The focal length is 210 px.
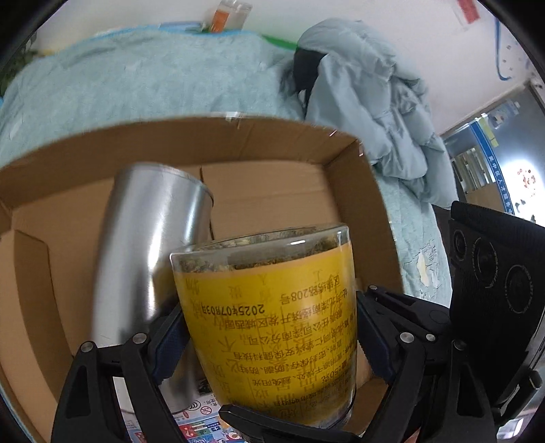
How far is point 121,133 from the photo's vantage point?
13.1cm

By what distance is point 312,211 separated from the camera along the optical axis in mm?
281

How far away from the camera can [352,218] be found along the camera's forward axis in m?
0.293

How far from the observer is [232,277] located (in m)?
0.068

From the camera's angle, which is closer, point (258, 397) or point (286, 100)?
point (258, 397)

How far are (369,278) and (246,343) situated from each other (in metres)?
0.264

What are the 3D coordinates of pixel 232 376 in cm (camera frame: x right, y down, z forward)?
(-1.7, 5.9, 7.3)

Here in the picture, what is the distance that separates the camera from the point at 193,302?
0.077 meters

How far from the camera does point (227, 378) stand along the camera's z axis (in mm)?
75

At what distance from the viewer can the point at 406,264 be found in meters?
0.379

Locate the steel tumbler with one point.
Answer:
[150, 252]

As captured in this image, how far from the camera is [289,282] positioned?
6.8cm

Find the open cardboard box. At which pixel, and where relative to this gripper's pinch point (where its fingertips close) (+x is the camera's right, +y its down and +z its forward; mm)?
(371, 191), offset (135, -95, 127)

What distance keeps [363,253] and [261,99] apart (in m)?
0.314

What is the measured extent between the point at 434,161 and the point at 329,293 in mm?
498

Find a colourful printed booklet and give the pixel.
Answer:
(191,423)

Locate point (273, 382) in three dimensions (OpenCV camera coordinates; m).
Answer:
(0.000, 0.059, 0.069)

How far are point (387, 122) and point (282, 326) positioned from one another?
1.310 ft

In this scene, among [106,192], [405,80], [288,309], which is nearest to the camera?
[288,309]

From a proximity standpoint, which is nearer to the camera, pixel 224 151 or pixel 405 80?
pixel 224 151
